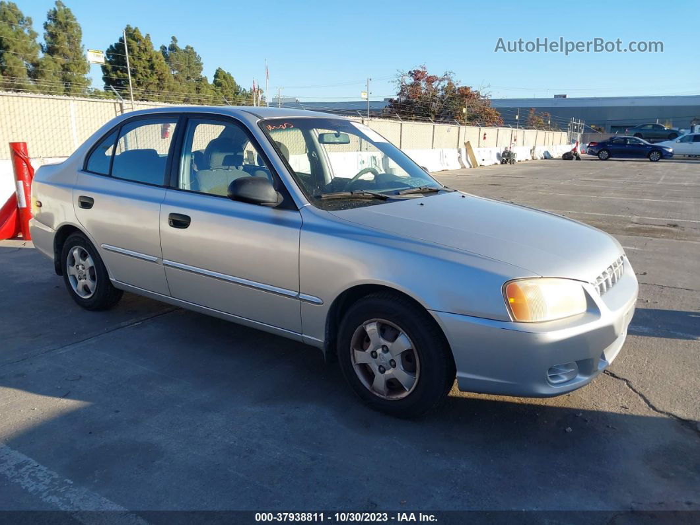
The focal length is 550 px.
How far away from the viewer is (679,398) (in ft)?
11.7

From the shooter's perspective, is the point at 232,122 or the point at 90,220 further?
the point at 90,220

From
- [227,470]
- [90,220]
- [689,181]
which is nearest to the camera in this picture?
[227,470]

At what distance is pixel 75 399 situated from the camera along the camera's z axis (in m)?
3.48

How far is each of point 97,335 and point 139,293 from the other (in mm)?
482

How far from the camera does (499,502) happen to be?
2566 mm

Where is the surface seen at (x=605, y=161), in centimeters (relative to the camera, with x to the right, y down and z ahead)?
(1586, -627, 3412)

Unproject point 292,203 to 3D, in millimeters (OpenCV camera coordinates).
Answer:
(-368, -378, 3502)

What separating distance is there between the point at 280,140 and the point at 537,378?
228 centimetres

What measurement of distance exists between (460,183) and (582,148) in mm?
36220

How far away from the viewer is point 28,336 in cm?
449

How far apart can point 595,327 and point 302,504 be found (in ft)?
5.76

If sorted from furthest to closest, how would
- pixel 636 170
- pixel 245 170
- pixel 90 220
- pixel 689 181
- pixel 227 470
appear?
1. pixel 636 170
2. pixel 689 181
3. pixel 90 220
4. pixel 245 170
5. pixel 227 470

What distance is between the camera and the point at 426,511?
2508 millimetres

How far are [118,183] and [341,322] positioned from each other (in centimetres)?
237

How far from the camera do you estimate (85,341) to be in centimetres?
440

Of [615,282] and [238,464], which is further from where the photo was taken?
[615,282]

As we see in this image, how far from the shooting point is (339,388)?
12.0ft

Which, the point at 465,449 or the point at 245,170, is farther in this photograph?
the point at 245,170

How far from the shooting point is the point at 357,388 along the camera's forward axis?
133 inches

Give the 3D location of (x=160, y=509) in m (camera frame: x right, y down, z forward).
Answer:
(-0.86, 1.12, 2.50)

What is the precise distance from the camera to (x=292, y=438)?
3.07m

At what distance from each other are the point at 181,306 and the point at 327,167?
1.55 m
